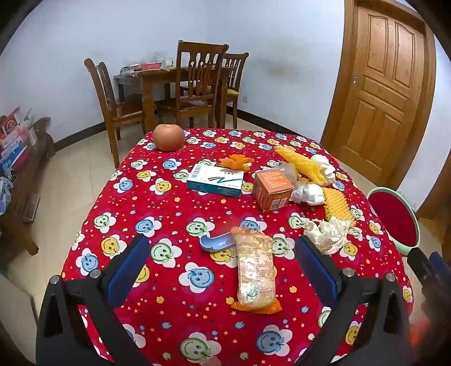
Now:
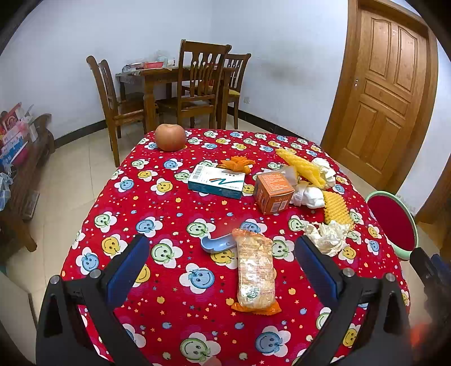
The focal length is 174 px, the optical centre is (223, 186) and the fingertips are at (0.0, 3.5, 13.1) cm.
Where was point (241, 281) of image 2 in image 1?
[241, 279]
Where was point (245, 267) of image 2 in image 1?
[245, 265]
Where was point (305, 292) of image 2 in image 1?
[306, 290]
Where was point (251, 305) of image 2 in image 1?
[251, 304]
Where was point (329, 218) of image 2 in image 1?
[330, 214]
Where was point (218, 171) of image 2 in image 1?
[217, 170]
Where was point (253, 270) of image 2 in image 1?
[253, 268]
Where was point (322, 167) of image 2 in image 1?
[321, 164]
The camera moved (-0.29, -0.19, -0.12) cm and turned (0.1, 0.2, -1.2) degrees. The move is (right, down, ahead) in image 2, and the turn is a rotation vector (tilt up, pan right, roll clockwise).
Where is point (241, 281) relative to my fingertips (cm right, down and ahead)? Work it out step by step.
Match in image 1: (241, 279)
Lens distortion: too large to triangulate
Estimated depth ≈ 15.7 cm
Right of the camera ≈ 1.8 cm
Down from the camera ≈ 9.7 cm
From the fingertips = (right, down, depth) - fingertips = (1.8, 9.7, 15.7) - (0.0, 3.5, 13.1) = (1.8, 6.2, 2.6) cm
Between the fingers? no
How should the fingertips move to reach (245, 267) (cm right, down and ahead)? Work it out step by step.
Match in image 1: (245, 265)
Lens distortion: small
Without the rotation = (245, 265) rotated by (-0.1, -0.2, 1.2) degrees = (243, 266)
Shift in x = 243 - 245 = -2 px, too small to triangulate
Estimated depth ≈ 16.7 cm
Right of the camera ≈ 2.3 cm
Down from the camera ≈ 8.5 cm
From the fingertips = (right, down, depth) - fingertips = (2.3, 8.5, 16.7) - (0.0, 3.5, 13.1) = (2.3, 5.0, 3.6) cm
Between the fingers? no
